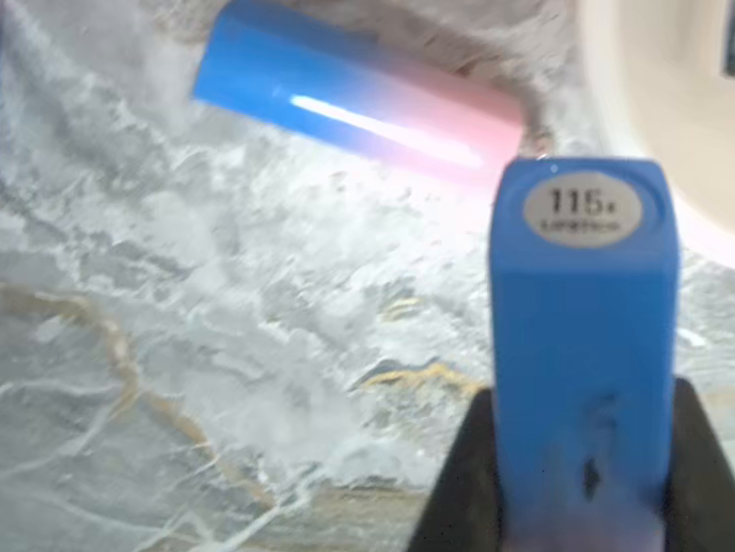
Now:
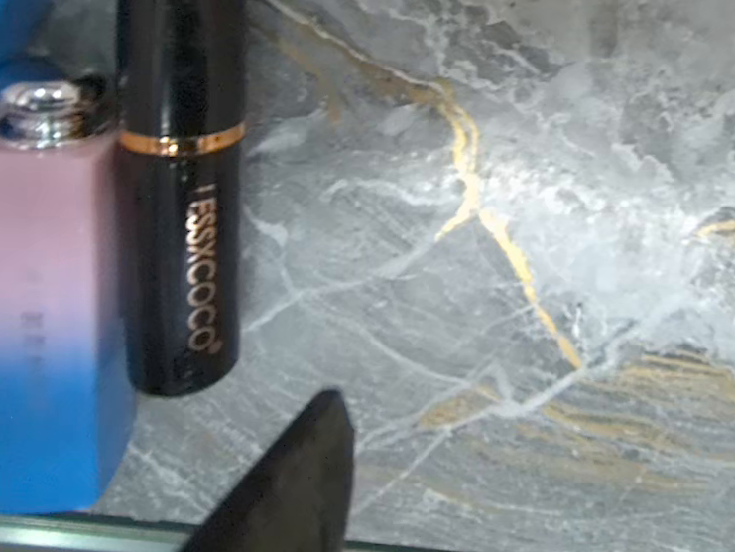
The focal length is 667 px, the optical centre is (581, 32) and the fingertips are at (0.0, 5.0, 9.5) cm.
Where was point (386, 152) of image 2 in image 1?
[42, 356]
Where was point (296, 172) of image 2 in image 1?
out of view
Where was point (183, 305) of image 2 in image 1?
out of view
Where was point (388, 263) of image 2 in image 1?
[67, 443]
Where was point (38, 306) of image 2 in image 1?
out of view
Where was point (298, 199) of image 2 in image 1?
out of view
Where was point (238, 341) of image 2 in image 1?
out of view
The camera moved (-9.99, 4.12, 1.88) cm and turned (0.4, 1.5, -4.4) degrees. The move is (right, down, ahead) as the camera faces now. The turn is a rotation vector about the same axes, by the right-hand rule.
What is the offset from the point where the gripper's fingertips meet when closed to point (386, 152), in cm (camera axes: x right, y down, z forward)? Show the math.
Same point in image 1: (42, 356)
Lens distortion: small
Without the rotation = (42, 356) rotated by (-0.4, -1.5, 4.4) degrees = (-14, 325)
Shift in x = -14 - 386 = -400 px
Pixels from centre = -14 - 581 = -595 px
Depth = (focal length · move right - pixels from centre · move ahead) / shift = (667 · (-9.99) - (-595) · 1.88) / (-400) = (-6663.33 - (-1118.6)) / (-400) = -5544.73 / (-400) = 13.9 cm
Right of the camera ≈ -4.0 cm
Down from the camera ≈ 2.3 cm
Offset = (right, down, depth) - fingertips = (-4.0, 2.3, 13.9) - (0.0, 5.0, 9.5) = (-4.0, -2.7, 4.4) cm
Between the fingers? no
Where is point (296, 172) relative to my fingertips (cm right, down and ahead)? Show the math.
Same point in image 1: out of view, so can't triangulate
Estimated depth ≈ 13.5 cm
Right of the camera ≈ -5.8 cm
Down from the camera ≈ 2.6 cm
Offset = (right, down, depth) - fingertips = (-5.8, 2.6, 13.5) - (0.0, 5.0, 9.5) = (-5.8, -2.4, 4.0) cm
Between the fingers? no
